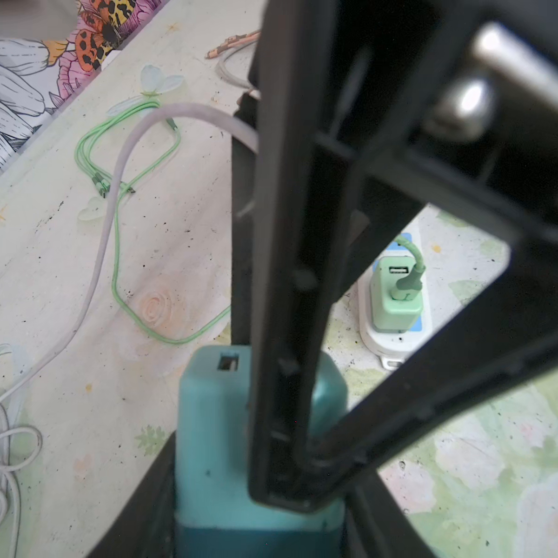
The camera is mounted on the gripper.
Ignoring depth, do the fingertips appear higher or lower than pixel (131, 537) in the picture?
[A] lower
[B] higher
B
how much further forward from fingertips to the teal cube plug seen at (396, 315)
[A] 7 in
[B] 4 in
B
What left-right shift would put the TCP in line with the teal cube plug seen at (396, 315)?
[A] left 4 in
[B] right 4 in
B
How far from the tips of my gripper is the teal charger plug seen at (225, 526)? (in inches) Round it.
1 in.
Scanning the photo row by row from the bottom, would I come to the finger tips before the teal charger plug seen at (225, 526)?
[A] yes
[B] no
B
